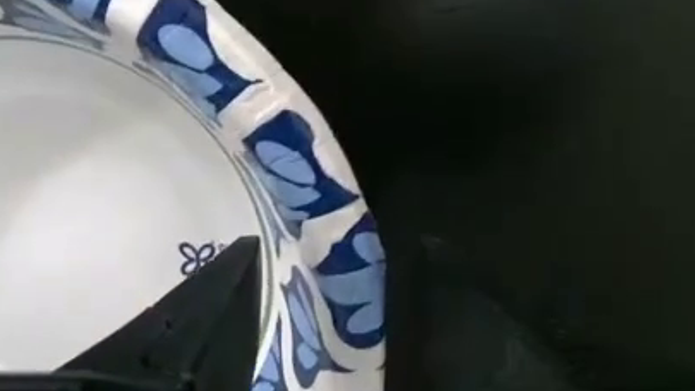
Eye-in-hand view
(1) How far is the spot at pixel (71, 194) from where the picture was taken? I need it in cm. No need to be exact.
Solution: The depth is 15 centimetres.
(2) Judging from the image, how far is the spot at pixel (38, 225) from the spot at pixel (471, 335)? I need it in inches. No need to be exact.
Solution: My estimate is 5 inches.
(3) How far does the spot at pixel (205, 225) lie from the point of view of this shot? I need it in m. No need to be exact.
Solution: Around 0.15 metres.
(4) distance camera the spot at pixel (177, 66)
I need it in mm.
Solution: I'd say 92 millimetres.
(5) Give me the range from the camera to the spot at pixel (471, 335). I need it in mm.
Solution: I'd estimate 83 millimetres.
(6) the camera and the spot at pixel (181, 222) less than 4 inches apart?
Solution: no
